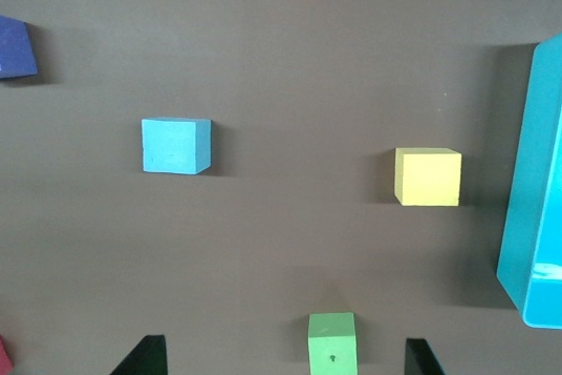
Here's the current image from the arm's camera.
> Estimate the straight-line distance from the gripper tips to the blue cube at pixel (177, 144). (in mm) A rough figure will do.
347 mm
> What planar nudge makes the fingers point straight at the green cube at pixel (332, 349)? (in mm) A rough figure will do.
Right 35 mm / down 166 mm
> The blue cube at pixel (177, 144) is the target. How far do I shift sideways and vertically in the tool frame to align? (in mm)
Left 142 mm / up 87 mm
